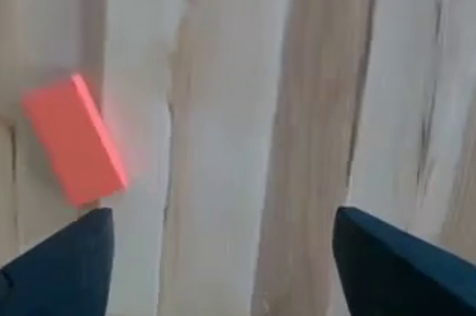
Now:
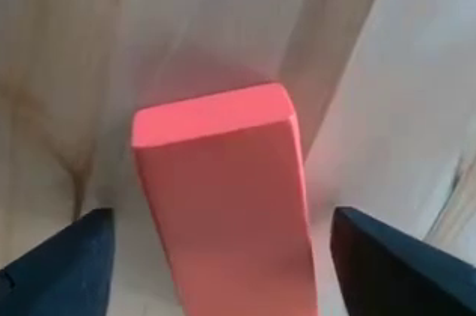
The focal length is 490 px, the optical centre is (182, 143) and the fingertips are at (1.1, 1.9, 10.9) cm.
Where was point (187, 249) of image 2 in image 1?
[55, 145]
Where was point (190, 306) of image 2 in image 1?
[63, 176]
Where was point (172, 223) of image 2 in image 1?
[47, 138]
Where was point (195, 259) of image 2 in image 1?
[59, 150]
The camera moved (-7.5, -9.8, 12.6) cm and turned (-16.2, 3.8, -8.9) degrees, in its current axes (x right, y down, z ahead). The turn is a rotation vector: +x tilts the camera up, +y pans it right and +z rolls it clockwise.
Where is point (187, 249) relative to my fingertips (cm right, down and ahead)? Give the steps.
In image 1: (55, 145)
Lens distortion: small
With the camera's turn undone = (55, 145) rotated by (16.2, -3.8, 8.9) degrees = (25, -22)
Shift in y = -22 - 249 = -271 px
Pixels from centre = -22 - 143 = -165 px
Depth = (focal length * move down - pixels from centre * move ahead) / shift = (490 * (-9.8) - (-165) * 12.6) / (-271) = (-4802 - (-2079)) / (-271) = -2723 / (-271) = 10.0 cm
Right of the camera = (x - centre x) * depth / focal length = (187 - 182) * 10.0 / 490 = 0.1 cm
Down from the camera = (y - centre y) * depth / focal length = (249 - 143) * 10.0 / 490 = 2.2 cm
From the fingertips = (right, down, depth) - fingertips = (0.1, 2.2, 10.0) - (1.1, 1.9, 10.9) = (-1.0, 0.3, -0.9) cm
Would the fingertips close on that exact spot? yes
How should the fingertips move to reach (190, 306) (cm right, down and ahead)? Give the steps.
In image 1: (63, 176)
Lens distortion: small
With the camera's turn undone = (63, 176) rotated by (16.2, -3.8, 8.9) degrees = (31, 13)
Shift in y = 13 - 306 = -293 px
Pixels from centre = 13 - 143 = -130 px
Depth = (focal length * move down - pixels from centre * move ahead) / shift = (490 * (-9.8) - (-130) * 12.6) / (-293) = (-4802 - (-1638)) / (-293) = -3164 / (-293) = 10.8 cm
Right of the camera = (x - centre x) * depth / focal length = (190 - 182) * 10.8 / 490 = 0.2 cm
Down from the camera = (y - centre y) * depth / focal length = (306 - 143) * 10.8 / 490 = 3.6 cm
From the fingertips = (right, down, depth) - fingertips = (0.2, 3.6, 10.8) - (1.1, 1.9, 10.9) = (-0.9, 1.7, -0.1) cm
Would the fingertips close on that exact spot? maybe
